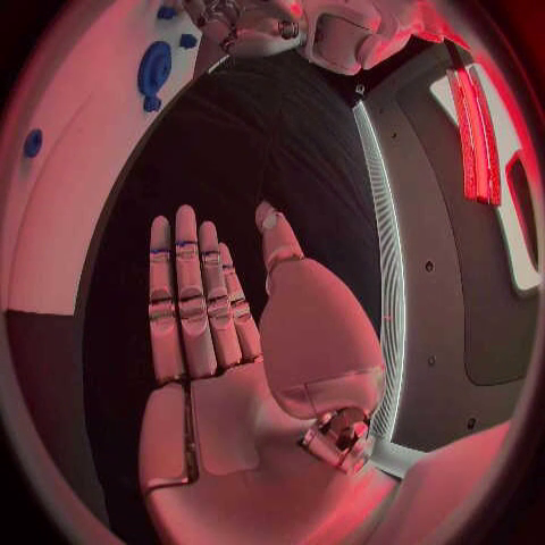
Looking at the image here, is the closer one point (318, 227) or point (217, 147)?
point (217, 147)

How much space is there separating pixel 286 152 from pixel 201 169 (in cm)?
51.7

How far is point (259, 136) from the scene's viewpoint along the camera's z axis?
693mm

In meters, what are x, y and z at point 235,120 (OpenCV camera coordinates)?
(-0.174, -0.631, 0.625)

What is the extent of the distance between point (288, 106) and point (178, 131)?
87.9 cm

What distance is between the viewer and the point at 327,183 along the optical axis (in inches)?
36.53

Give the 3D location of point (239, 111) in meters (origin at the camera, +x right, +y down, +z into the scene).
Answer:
(-0.166, -0.709, 0.644)

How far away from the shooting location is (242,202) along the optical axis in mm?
597

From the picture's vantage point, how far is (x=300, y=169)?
0.816 m

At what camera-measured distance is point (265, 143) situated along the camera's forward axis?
708 millimetres

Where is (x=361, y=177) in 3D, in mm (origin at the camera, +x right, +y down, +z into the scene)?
(940, -780, 1264)

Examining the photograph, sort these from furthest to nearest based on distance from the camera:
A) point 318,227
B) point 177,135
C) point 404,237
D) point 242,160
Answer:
point 404,237, point 318,227, point 242,160, point 177,135

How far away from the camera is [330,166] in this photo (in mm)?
993

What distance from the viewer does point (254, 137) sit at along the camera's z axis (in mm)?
676

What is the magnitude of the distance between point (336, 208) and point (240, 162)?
2.201ft

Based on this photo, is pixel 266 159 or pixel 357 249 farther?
pixel 357 249

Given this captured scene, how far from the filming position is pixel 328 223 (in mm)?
868

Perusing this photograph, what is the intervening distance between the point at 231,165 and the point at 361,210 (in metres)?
1.101

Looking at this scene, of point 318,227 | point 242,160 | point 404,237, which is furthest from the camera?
point 404,237

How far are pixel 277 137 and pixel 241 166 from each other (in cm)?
34.7

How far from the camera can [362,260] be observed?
101.0 cm

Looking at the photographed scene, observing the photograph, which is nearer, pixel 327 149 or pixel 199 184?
pixel 199 184

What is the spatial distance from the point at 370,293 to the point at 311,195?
0.747 metres
